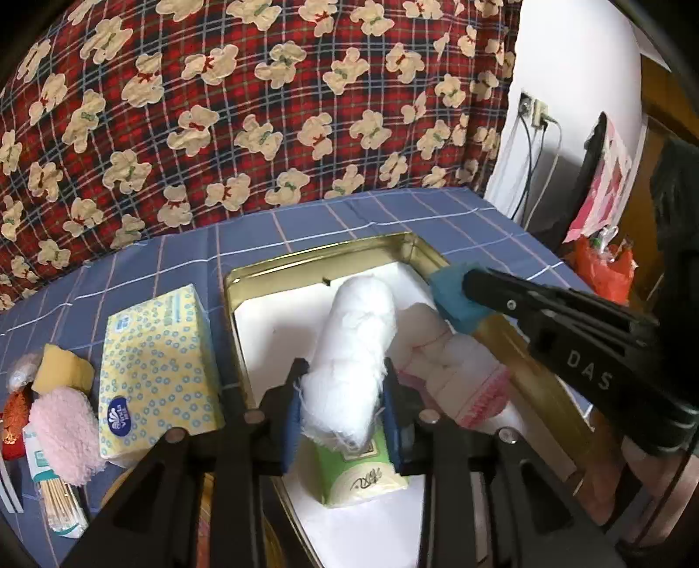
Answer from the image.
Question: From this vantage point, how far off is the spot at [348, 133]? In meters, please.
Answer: 0.372 metres

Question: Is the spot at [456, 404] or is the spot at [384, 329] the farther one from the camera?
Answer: The spot at [456, 404]

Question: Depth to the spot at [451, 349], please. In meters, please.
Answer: 0.159 metres

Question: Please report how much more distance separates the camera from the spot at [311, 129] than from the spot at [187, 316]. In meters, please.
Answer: 0.177 metres

